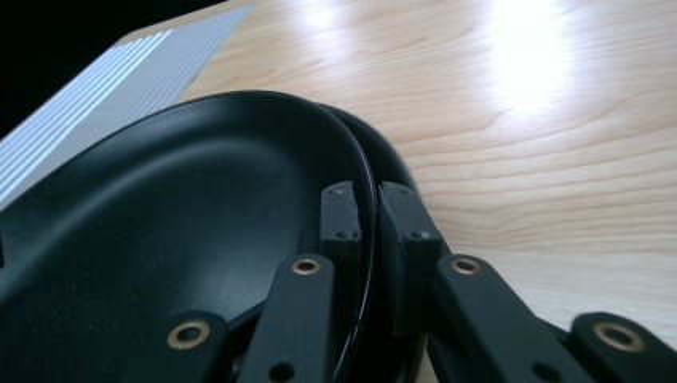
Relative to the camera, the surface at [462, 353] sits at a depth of 62mm.
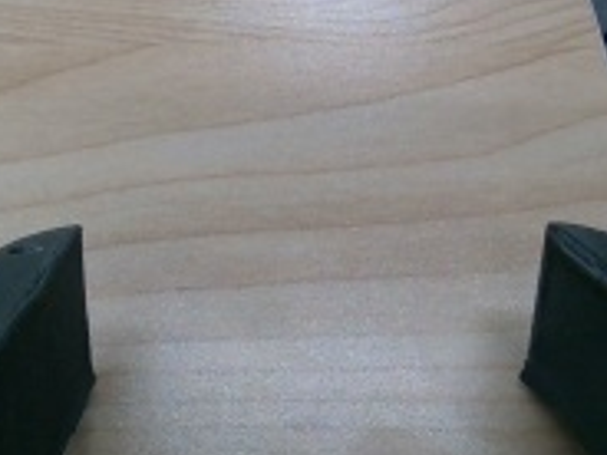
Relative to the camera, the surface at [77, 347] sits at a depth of 87mm.
